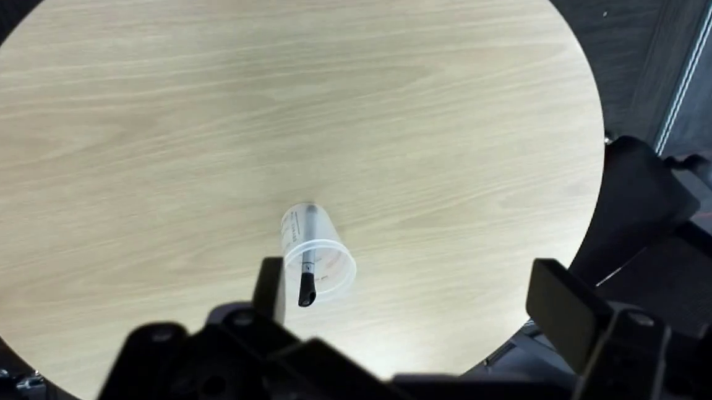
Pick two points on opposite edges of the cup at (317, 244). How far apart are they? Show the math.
Actual span: about 12.8 cm
Edge pixels: (313, 203), (323, 301)
Span in pixels = sqrt((323 - 313)^2 + (301 - 203)^2) = 99 px
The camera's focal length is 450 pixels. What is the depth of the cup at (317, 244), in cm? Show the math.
Depth = focal length * actual span / span in pixels = 450 * 12.8 / 99 = 58.2 cm
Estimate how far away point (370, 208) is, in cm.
63.4
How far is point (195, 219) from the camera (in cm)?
59.4
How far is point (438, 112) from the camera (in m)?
0.570
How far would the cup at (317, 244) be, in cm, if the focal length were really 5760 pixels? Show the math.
Depth = focal length * actual span / span in pixels = 5760 * 12.8 / 99 = 744.7 cm
